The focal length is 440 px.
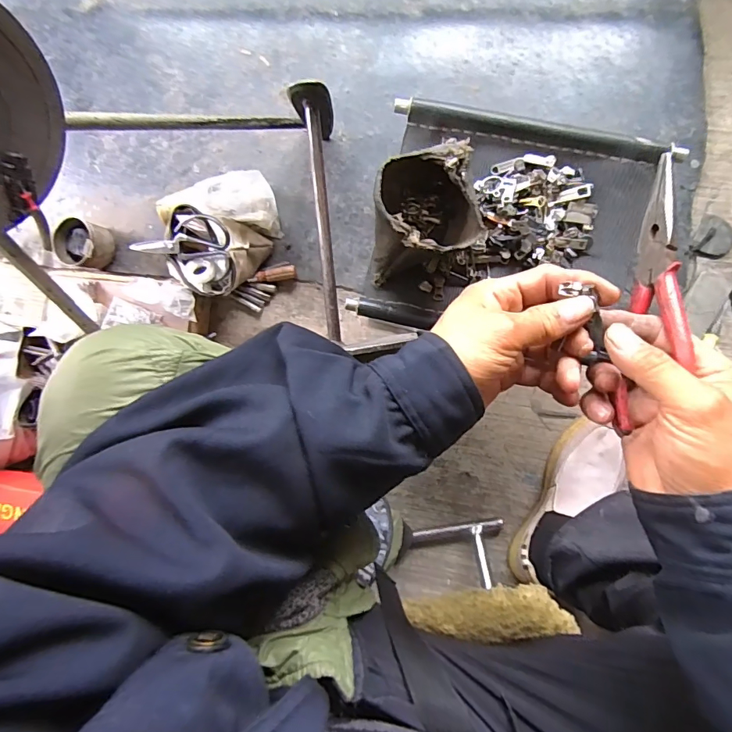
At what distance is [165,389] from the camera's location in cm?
28.1

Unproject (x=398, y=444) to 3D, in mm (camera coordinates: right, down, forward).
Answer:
(18, 44, 253)

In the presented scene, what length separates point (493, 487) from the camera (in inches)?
26.36

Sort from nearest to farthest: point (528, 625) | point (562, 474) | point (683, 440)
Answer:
point (683, 440) < point (528, 625) < point (562, 474)

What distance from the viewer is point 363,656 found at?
0.316 metres

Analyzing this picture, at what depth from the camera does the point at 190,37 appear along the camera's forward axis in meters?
0.691

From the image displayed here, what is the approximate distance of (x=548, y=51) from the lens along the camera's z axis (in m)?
0.634

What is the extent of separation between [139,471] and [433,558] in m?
0.558

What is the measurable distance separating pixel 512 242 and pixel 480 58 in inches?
14.95

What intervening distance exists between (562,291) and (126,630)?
0.960 ft

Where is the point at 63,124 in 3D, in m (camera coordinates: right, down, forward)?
(-0.253, -0.202, 0.361)

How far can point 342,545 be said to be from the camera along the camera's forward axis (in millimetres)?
339

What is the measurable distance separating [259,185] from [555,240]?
1.400ft

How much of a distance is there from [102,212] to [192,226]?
23.6 cm

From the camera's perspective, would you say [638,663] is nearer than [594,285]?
No

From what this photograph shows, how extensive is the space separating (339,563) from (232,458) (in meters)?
0.143

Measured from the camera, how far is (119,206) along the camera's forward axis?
0.725 m

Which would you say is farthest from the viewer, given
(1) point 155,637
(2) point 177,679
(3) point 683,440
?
(3) point 683,440

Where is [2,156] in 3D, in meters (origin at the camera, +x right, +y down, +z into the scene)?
(-0.274, -0.159, 0.327)

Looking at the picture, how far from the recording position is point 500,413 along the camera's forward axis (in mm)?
674

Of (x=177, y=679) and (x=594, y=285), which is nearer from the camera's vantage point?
(x=177, y=679)

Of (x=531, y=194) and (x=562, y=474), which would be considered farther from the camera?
(x=562, y=474)

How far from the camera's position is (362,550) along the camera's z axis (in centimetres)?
34.4
